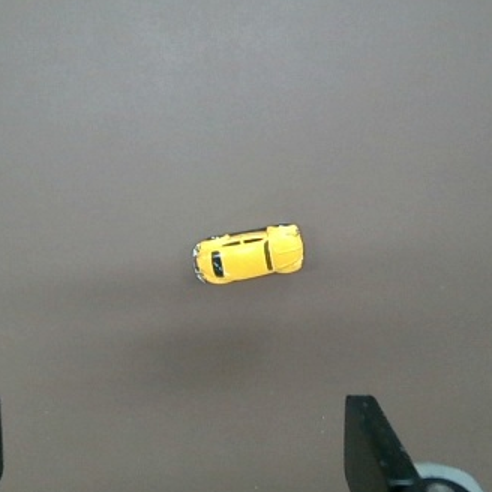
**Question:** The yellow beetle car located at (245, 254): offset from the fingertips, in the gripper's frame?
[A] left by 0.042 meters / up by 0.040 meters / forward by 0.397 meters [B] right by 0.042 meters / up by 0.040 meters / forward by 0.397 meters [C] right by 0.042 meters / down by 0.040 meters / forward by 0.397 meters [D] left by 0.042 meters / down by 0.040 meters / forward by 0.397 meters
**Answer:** [C] right by 0.042 meters / down by 0.040 meters / forward by 0.397 meters

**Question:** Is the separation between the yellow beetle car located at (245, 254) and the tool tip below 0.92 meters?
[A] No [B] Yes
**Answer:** [B] Yes

